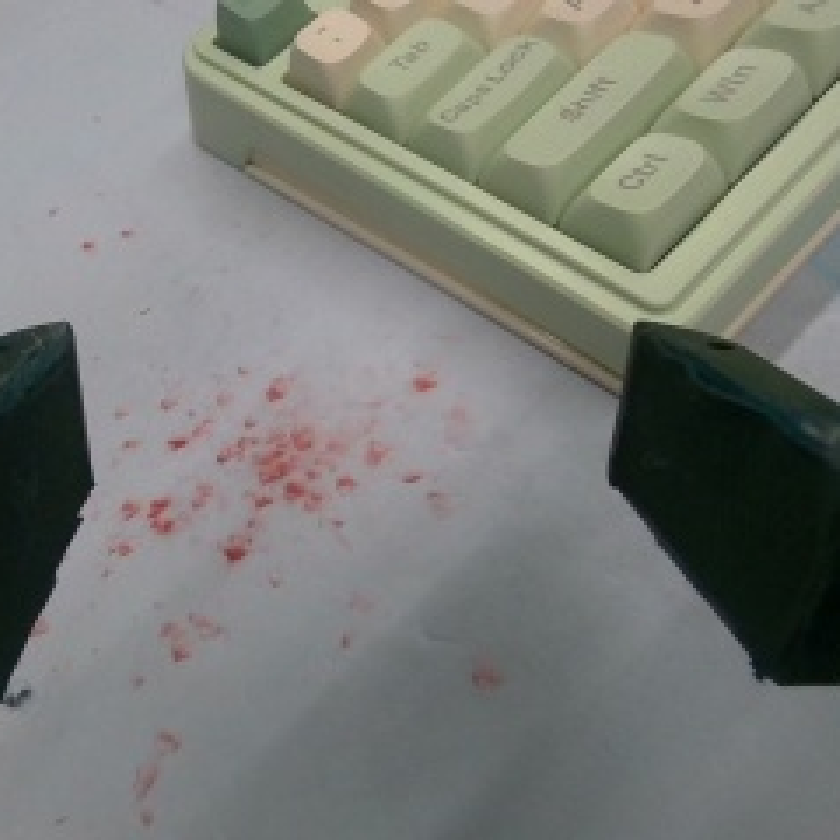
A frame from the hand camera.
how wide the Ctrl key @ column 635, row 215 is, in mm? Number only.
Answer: 22
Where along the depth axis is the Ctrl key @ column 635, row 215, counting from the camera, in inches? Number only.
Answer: 4.8
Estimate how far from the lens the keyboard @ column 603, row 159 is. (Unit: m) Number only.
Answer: 0.134
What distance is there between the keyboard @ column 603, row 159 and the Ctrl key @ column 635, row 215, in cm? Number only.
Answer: 1.7
